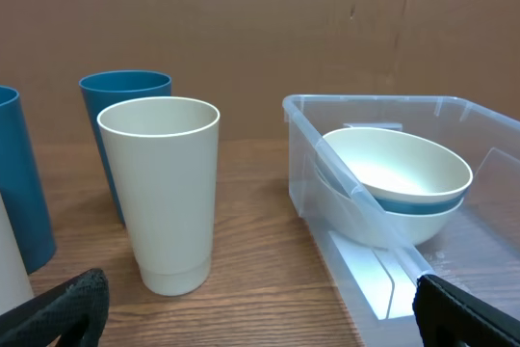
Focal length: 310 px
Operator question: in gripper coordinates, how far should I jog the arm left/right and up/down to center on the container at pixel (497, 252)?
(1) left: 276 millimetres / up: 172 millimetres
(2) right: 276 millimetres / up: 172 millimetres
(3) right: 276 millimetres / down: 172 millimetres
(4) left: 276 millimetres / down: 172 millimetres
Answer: (3)
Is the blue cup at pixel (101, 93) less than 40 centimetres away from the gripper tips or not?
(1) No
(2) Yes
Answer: (2)
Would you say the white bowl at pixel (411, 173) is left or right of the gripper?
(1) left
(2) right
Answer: (2)
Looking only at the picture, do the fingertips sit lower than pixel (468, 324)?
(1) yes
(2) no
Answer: (2)
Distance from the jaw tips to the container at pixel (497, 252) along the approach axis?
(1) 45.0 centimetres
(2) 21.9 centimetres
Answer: (2)
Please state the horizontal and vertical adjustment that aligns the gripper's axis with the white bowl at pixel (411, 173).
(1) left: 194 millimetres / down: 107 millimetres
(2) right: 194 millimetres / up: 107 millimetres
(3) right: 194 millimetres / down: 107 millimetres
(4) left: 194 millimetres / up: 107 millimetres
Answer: (3)
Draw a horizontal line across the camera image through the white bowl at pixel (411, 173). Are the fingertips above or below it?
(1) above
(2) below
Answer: (2)
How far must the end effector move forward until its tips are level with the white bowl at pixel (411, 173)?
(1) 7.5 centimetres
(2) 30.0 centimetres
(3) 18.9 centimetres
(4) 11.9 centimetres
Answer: (2)
